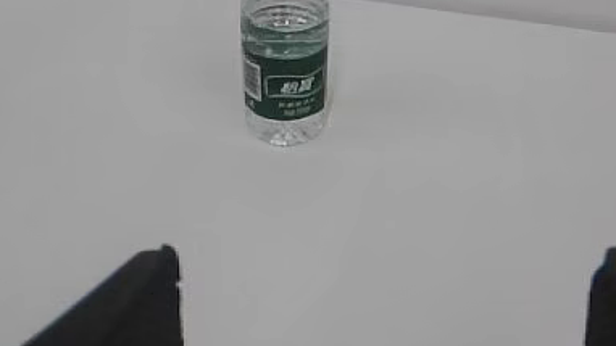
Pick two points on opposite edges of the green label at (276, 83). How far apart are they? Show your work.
True span: about 5.6 cm
Edges: (244, 83), (324, 83)
Span in the image = 324 - 244 = 80 px
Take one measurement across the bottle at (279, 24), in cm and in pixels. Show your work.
True span: about 5.7 cm
Edges: (241, 24), (328, 24)
Span in the image = 328 - 241 = 87 px
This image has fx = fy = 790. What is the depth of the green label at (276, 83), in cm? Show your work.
Depth = focal length * true span / span in the image = 790 * 5.6 / 80 = 55.3 cm
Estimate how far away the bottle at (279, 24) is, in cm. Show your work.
Depth = focal length * true span / span in the image = 790 * 5.7 / 87 = 51.8 cm
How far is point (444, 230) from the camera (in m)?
0.525
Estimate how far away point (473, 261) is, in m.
0.505
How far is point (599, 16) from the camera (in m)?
0.760
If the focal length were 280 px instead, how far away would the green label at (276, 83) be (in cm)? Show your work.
Depth = focal length * true span / span in the image = 280 * 5.6 / 80 = 19.6 cm
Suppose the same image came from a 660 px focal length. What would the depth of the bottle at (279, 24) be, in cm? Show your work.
Depth = focal length * true span / span in the image = 660 * 5.7 / 87 = 43.2 cm
